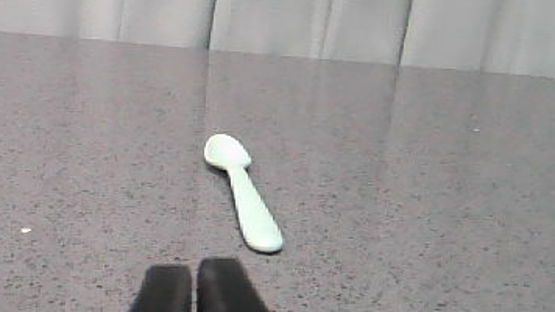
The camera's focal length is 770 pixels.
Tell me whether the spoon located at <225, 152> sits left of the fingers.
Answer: No
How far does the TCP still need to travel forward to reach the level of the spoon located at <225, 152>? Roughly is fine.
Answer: That'd be 39 centimeters.
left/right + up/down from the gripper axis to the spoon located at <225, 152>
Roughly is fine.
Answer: Go 3 centimeters to the right and 15 centimeters down.
